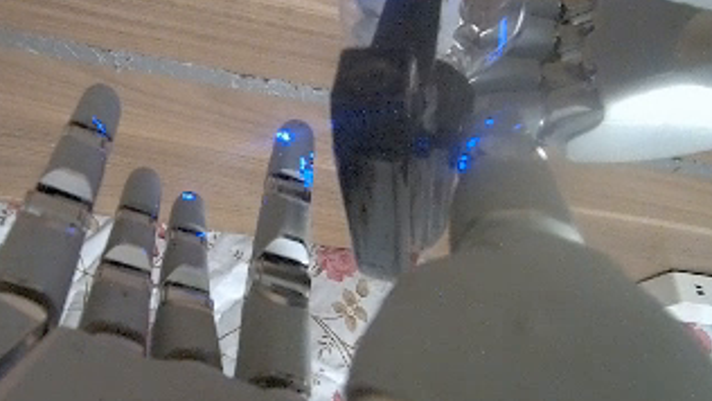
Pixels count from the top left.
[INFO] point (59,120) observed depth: 40.4 centimetres.
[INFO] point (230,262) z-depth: 59.9 centimetres.
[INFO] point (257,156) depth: 47.6 centimetres.
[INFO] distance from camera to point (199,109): 41.2 centimetres.
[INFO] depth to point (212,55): 36.6 centimetres.
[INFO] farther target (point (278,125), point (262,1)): Point (278,125).
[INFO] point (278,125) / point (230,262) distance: 22.2 centimetres.
